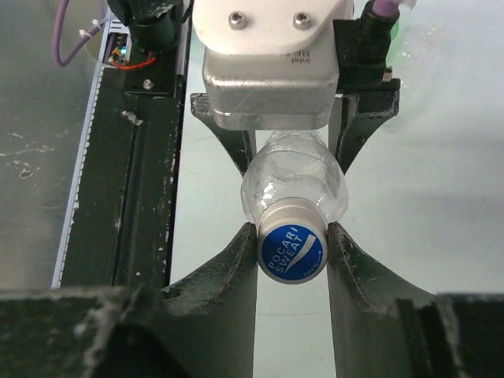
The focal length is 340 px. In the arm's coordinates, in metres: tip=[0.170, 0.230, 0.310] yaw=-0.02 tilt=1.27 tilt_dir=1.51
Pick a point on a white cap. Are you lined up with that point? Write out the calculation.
White cap: at (293, 220)
Spot straight below the gripper: (293, 230)
Gap right in the image ≈ -0.003 m
Gap up in the image ≈ -0.002 m
Image right, in the arm's axes = (cos(yaw), sin(yaw)) = (cos(-0.02), sin(-0.02)) = (1.000, -0.020)
Image up, in the arm's axes = (-sin(yaw), cos(yaw)) = (0.020, 1.000)
Move = gap right × image right + gap up × image up = -0.003 × (1.000, -0.020) + (-0.002) × (0.020, 1.000) = (-0.003, -0.002) m
Target = tip + move = (0.170, 0.230) + (-0.003, -0.002) = (0.167, 0.228) m
Distance to move = √((-0.003)² + (-0.002)²) = 0.004 m
Lined up (within 0.02 m)? 0.004 < 0.02, so yes
